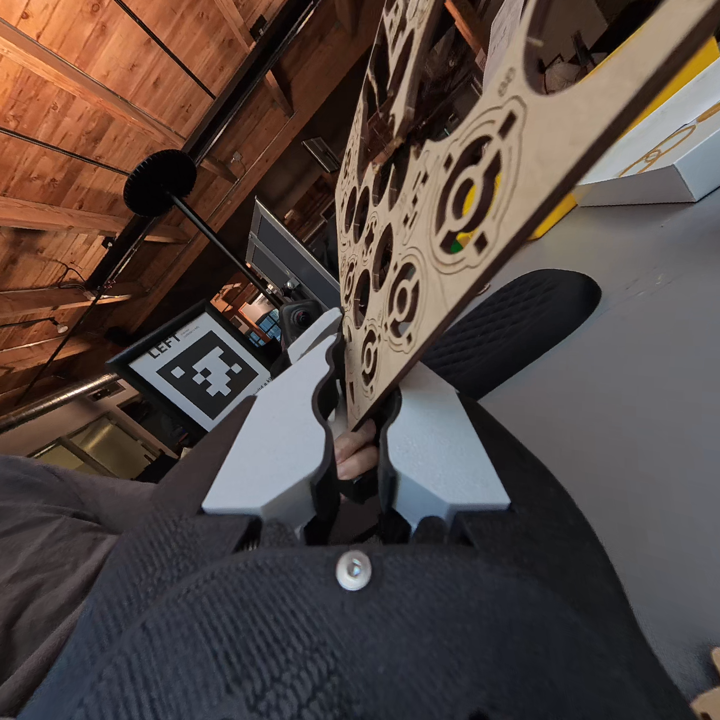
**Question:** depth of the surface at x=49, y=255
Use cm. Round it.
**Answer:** approximately 343 centimeters

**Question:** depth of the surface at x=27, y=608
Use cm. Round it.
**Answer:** approximately 21 centimeters

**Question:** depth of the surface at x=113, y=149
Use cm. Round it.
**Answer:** approximately 304 centimeters

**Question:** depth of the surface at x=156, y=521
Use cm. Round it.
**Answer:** approximately 6 centimeters

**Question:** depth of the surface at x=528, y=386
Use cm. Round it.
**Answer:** approximately 20 centimeters

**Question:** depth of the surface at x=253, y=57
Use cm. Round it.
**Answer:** approximately 294 centimeters

